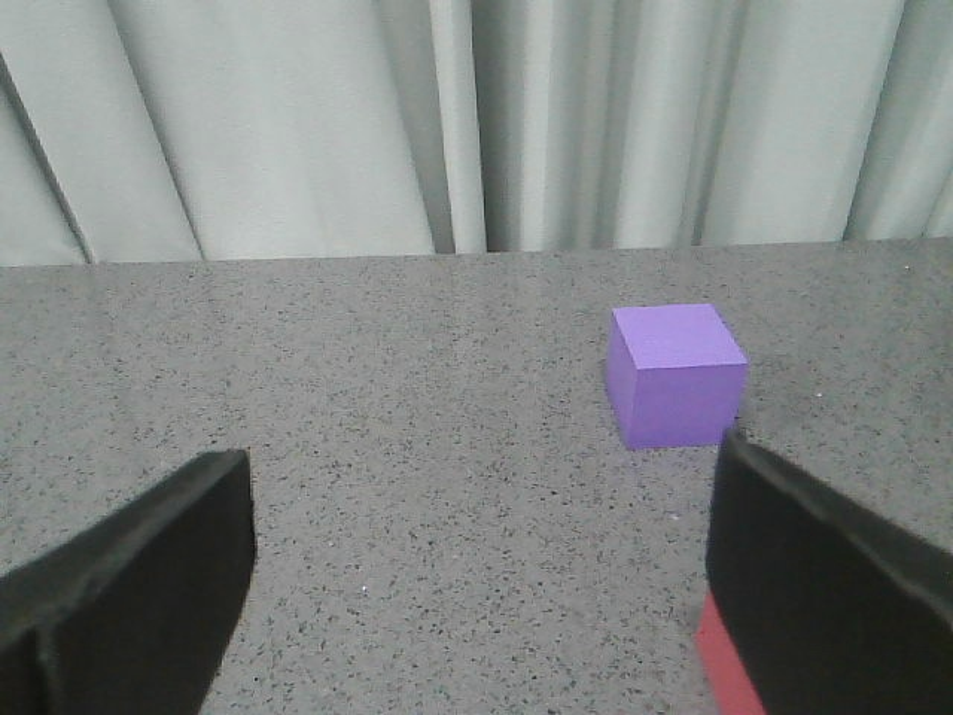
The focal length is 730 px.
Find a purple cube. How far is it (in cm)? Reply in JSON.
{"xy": [676, 365], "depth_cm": 39.2}
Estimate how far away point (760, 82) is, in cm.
57.6
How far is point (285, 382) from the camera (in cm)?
48.4
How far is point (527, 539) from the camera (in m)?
0.373
